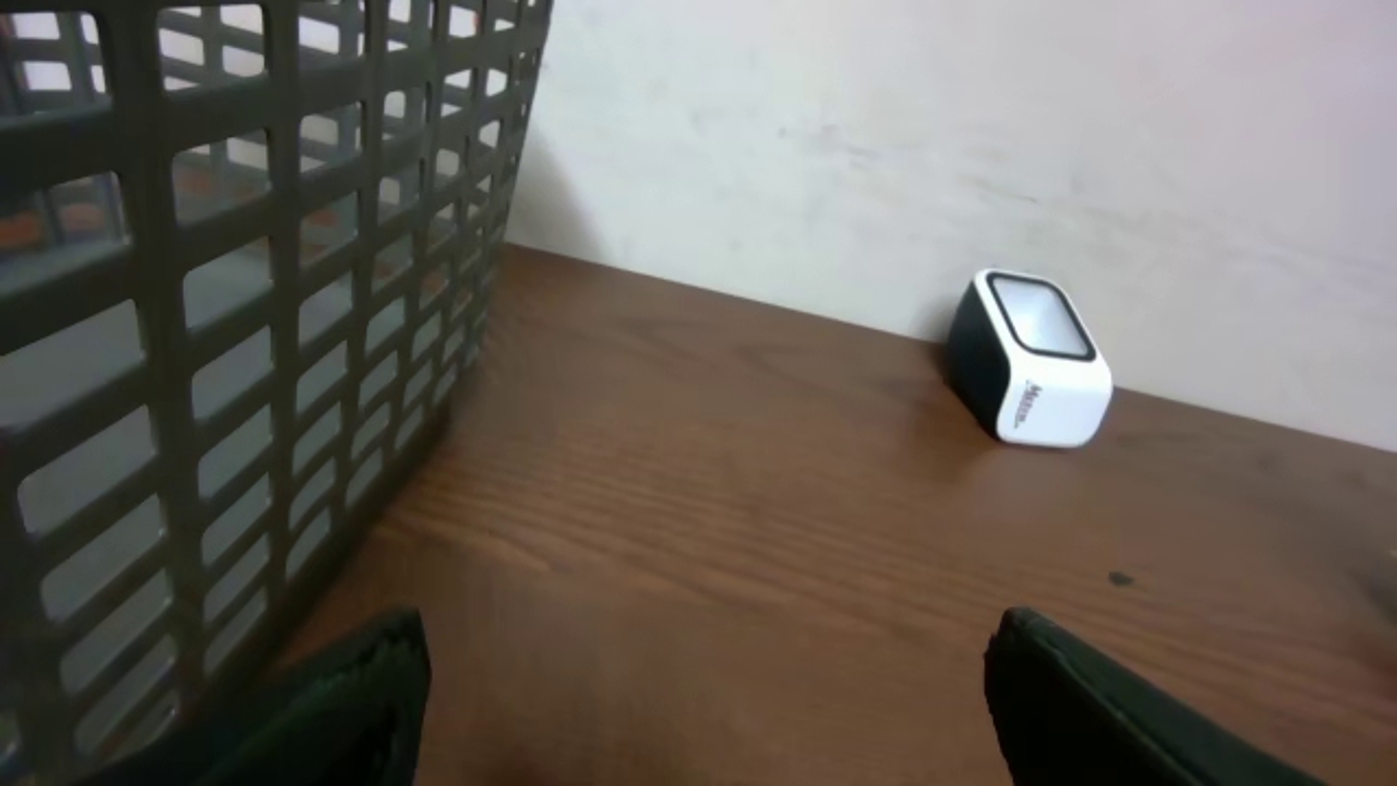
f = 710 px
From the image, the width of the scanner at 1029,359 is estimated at 12.4 cm.
